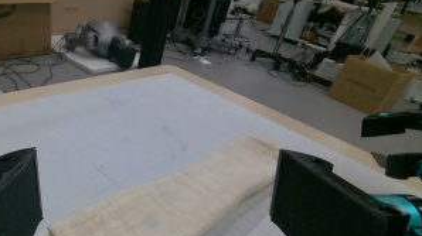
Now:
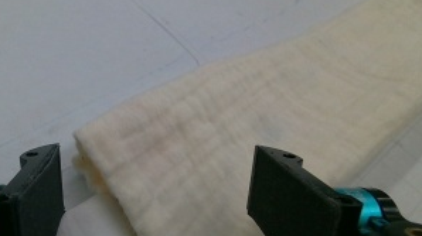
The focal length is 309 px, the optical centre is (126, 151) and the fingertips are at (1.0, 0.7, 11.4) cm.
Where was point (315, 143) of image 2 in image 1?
[174, 226]
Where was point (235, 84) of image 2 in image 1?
[134, 199]
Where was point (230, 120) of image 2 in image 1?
[130, 218]
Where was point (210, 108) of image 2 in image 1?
[119, 212]
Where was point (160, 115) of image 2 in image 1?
[92, 217]
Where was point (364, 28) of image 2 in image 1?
[214, 165]
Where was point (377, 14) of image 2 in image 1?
[223, 156]
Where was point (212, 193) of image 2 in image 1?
out of view
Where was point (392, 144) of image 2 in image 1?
[233, 228]
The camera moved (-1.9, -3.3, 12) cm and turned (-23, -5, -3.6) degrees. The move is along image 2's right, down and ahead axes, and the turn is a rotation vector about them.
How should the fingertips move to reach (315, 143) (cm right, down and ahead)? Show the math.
Match in image 1: (174, 226)
Lens distortion: small
Without the rotation = (174, 226) rotated by (23, 5, 3.6) degrees = (200, 104)
Disparity in x = 200 - 315 = -115 px
Pixels from centre = 200 - 126 = 74 px
Depth = (focal length * move right - pixels from centre * move ahead) / disparity = (309 * (-1.9) - 74 * 12) / (-115) = (-587.1 - 888) / (-115) = -1475.1 / (-115) = 12.8 cm
Right of the camera = (x - centre x) * depth / focal length = (315 - 126) * 12.8 / 309 = 7.8 cm
Down from the camera = (y - centre y) * depth / focal length = (143 - 151) * 12.8 / 309 = -0.3 cm
From the fingertips = (right, down, depth) - fingertips = (7.8, -0.3, 12.8) - (1.0, 0.7, 11.4) = (6.8, -1.0, 1.4) cm
Between the fingers? no
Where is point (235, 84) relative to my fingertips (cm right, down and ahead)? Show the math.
Match in image 1: (134, 199)
Lens distortion: small
Without the rotation = (134, 199) rotated by (23, 5, 3.6) degrees = (163, 74)
Disparity in x = 163 - 235 = -72 px
Pixels from centre = 163 - 126 = 37 px
Depth = (focal length * move right - pixels from centre * move ahead) / disparity = (309 * (-1.9) - 37 * 12) / (-72) = (-587.1 - 444) / (-72) = -1031.1 / (-72) = 14.3 cm
Right of the camera = (x - centre x) * depth / focal length = (235 - 126) * 14.3 / 309 = 5.0 cm
Down from the camera = (y - centre y) * depth / focal length = (84 - 151) * 14.3 / 309 = -3.1 cm
From the fingertips = (right, down, depth) - fingertips = (5.0, -3.1, 14.3) - (1.0, 0.7, 11.4) = (4.0, -3.8, 2.9) cm
Between the fingers? no
